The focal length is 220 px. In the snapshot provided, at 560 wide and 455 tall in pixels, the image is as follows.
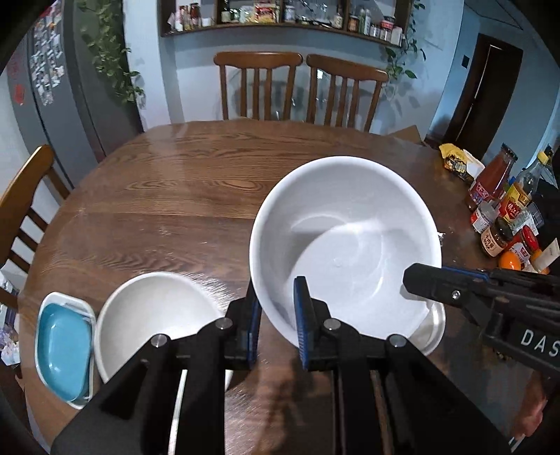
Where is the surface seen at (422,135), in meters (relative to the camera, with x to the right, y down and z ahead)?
(1.056, -0.694, 1.233)

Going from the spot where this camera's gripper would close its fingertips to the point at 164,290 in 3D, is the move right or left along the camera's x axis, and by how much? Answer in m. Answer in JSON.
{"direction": "left", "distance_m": 0.112}

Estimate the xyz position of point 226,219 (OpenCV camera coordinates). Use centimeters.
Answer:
(-7.8, -1.4, 30.0)

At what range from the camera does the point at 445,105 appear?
206.3 cm

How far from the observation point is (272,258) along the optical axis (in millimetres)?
130

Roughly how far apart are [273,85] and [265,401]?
128.4 centimetres

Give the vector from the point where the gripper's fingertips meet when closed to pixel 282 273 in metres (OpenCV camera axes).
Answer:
(0.001, -0.006, 0.007)

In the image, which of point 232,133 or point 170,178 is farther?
point 232,133

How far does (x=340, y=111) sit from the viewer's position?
1019 millimetres

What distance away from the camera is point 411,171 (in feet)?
1.376

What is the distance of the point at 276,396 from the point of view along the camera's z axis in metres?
0.167

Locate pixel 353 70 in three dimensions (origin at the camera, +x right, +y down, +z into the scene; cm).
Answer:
(36.7, -80.7, 82.7)

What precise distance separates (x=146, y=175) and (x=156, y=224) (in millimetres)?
148

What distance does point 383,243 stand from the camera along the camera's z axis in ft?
0.478

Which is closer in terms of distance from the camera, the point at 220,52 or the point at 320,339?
the point at 320,339

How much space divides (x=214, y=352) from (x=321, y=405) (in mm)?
182

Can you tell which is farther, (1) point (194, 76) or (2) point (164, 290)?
(1) point (194, 76)

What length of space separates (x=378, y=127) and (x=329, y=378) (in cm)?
150.7

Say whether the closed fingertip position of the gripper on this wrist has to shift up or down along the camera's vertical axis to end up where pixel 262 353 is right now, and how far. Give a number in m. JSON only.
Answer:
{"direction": "down", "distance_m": 0.095}

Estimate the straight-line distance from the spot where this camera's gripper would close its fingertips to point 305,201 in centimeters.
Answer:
5.6

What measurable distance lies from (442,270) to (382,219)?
6.2 centimetres

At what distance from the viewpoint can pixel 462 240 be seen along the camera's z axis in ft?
0.996

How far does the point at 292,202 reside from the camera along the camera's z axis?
0.135 metres

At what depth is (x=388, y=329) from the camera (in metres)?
0.111

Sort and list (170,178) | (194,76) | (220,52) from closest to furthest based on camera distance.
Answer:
(170,178), (220,52), (194,76)

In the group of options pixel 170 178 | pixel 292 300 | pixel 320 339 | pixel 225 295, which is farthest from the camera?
pixel 170 178

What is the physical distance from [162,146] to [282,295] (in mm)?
472
